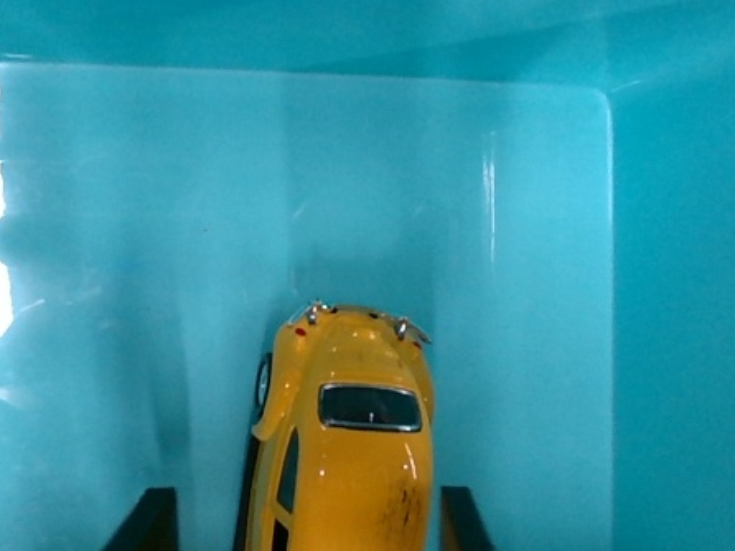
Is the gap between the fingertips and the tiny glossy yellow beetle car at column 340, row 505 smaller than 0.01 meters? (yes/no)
No

